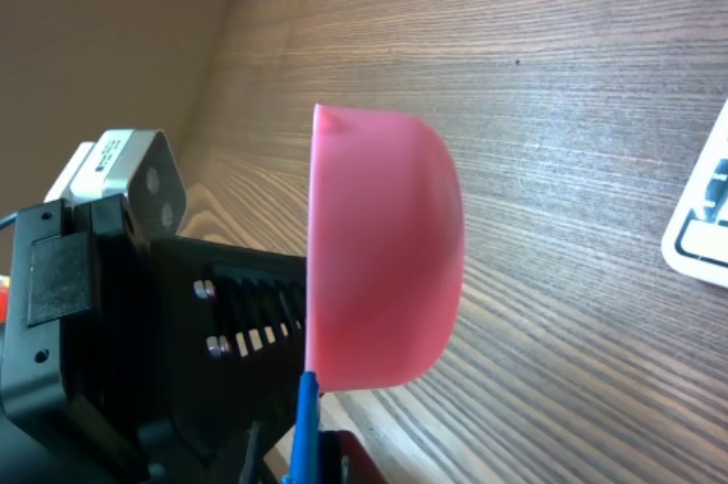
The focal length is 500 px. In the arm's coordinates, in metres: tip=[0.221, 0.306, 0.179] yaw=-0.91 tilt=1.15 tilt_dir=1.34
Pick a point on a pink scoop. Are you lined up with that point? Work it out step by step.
Pink scoop: at (384, 189)
Spot straight below the gripper: (671, 458)
Offset right in the image ≈ 0.017 m (as if seen from straight overhead; perspective puts the point's pixel left of the landing spot)
Offset up in the image ≈ 0.054 m
Image right, in the arm's axes = (cos(yaw), sin(yaw)) = (cos(-0.91), sin(-0.91)) = (0.614, -0.790)
Image up, in the arm's axes = (-sin(yaw), cos(yaw)) = (0.790, 0.614)
Move = offset right × image right + offset up × image up = 0.017 × (0.614, -0.790) + 0.054 × (0.790, 0.614) = (0.053, 0.020) m
Target = tip + move = (0.221, 0.306) + (0.053, 0.020) = (0.274, 0.326) m
Length of the move = √(0.053² + 0.020²) = 0.057 m
Lined up (within 0.02 m)? 0.057 ≥ 0.02, so no
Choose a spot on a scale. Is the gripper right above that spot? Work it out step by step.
Scale: at (722, 245)
Spot straight below the gripper: (671, 458)
Offset right in the image ≈ 0.039 m
Offset up in the image ≈ 0.075 m
Image right, in the arm's axes = (cos(yaw), sin(yaw)) = (cos(-0.91), sin(-0.91)) = (0.614, -0.790)
Image up, in the arm's axes = (-sin(yaw), cos(yaw)) = (0.790, 0.614)
Move = offset right × image right + offset up × image up = 0.039 × (0.614, -0.790) + 0.075 × (0.790, 0.614) = (0.083, 0.015) m
Target = tip + move = (0.221, 0.306) + (0.083, 0.015) = (0.304, 0.321) m
Length of the move = √(0.083² + 0.015²) = 0.084 m
Lined up (within 0.02 m)? 0.084 ≥ 0.02, so no
